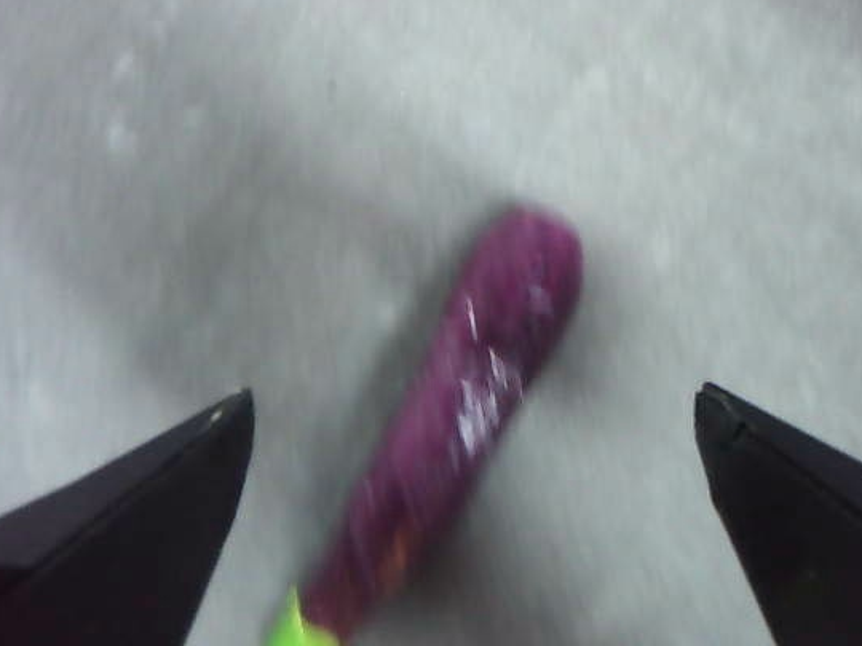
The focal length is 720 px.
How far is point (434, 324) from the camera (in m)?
0.268
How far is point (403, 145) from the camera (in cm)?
28.4
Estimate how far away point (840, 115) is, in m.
0.259
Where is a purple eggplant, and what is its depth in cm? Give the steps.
Location: (513, 302)
Edges: (402, 406), (491, 450)
Size in the image = √((491 − 402)² + (450 − 406)²) = 99 px
Physical size ≈ 3.2 cm
Distance from the camera = focal length × physical size / size in the image = 720 × 3.2 / 99 = 23.3 cm
